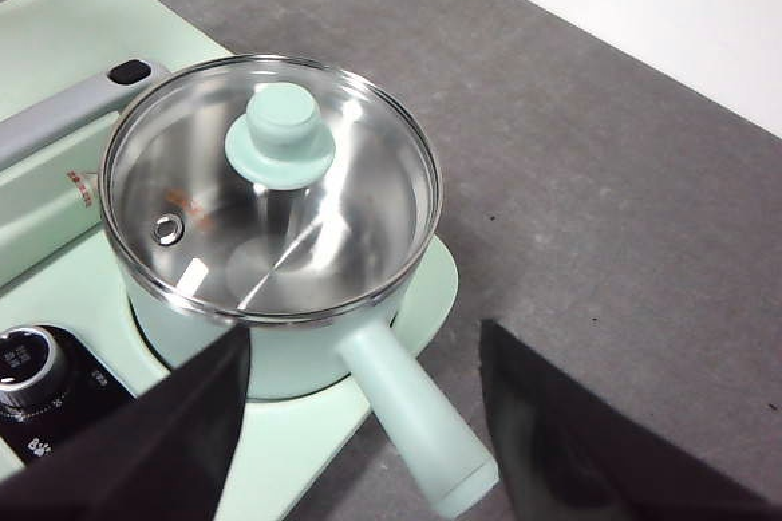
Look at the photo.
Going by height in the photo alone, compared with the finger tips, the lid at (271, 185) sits higher.
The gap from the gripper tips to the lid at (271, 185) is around 0.146 metres.
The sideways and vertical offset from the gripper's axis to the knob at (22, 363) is 0.158 metres left and 0.101 metres down.
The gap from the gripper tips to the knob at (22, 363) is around 0.228 metres.
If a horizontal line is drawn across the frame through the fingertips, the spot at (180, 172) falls above it.
